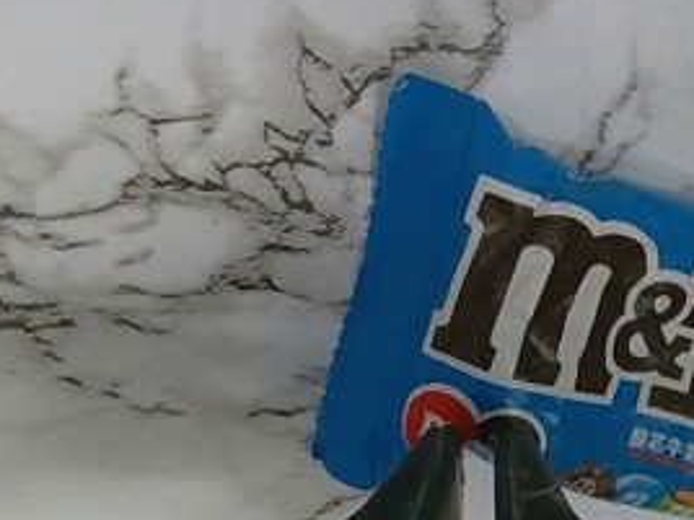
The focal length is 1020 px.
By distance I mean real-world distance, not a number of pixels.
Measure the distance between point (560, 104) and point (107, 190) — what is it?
0.068 metres

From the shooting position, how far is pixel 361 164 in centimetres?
15.5

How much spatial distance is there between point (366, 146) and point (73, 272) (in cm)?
4.6

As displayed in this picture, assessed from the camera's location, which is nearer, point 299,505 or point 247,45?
point 247,45

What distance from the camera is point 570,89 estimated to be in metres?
0.156

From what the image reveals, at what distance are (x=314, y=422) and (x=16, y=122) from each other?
0.207 ft

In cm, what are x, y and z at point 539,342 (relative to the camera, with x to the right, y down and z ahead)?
(3.0, 1.3, 15.5)

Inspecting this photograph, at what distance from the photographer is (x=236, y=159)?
0.152 m

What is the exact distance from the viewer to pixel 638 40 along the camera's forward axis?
0.156 m

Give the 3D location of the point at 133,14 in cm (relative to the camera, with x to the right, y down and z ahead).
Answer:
(-2.8, -3.2, 14.3)

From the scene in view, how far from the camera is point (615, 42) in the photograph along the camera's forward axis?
15.5 cm

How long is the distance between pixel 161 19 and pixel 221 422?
0.204 ft

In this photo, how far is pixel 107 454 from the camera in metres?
0.164

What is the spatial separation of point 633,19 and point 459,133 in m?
0.033

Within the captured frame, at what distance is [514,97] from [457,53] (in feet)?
0.037

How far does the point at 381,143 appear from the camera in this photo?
154 mm

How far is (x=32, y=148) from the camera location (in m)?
0.147

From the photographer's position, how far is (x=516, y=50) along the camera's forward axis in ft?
0.502

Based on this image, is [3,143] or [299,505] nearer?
[3,143]

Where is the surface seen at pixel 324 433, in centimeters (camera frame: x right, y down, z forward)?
(-0.3, 2.8, 16.5)

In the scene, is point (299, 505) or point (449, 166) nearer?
point (449, 166)
